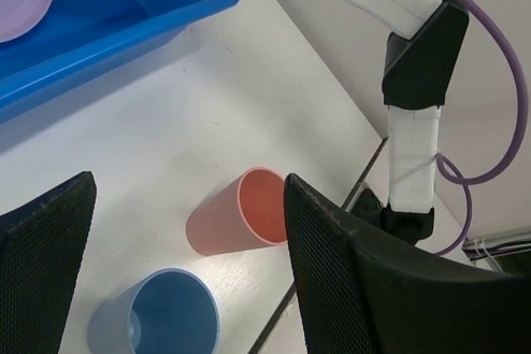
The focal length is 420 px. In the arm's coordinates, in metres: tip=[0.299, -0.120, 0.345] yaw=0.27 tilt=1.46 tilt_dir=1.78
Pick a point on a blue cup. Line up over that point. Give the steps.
Blue cup: pixel (156, 331)
Going straight down, the gripper lands at: (10, 310)
Offset right in the picture ≈ 0.138 m
Offset up in the picture ≈ -0.010 m
Picture right, in the arm's axes = (cos(yaw), sin(yaw)) = (cos(0.27), sin(0.27)) = (0.964, 0.267)
Picture up, in the arm's axes = (-sin(yaw), cos(yaw)) = (-0.267, 0.964)
Move = offset right × picture right + offset up × picture up = 0.138 × (0.964, 0.267) + (-0.010) × (-0.267, 0.964) = (0.136, 0.027) m
New position = tip + move = (0.299, -0.120) + (0.136, 0.027) = (0.435, -0.093) m
Distance to move = √(0.136² + 0.027²) = 0.139 m
Already lined up (within 0.02 m)? 0.139 ≥ 0.02, so no
